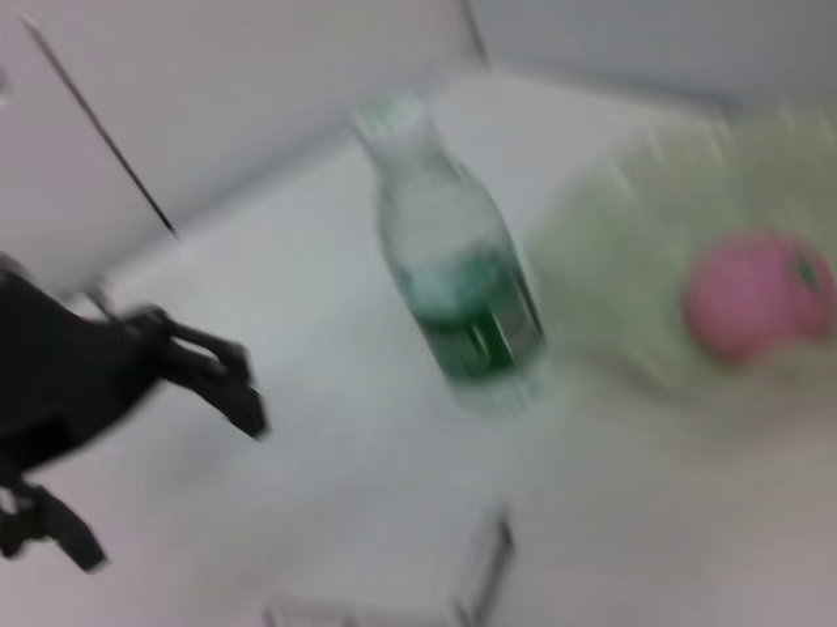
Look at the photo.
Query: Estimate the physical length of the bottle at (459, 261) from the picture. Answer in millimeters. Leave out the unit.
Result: 146
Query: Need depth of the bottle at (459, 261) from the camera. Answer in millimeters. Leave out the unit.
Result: 352
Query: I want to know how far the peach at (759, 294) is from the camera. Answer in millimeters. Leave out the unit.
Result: 344
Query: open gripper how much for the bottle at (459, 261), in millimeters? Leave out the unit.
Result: 56
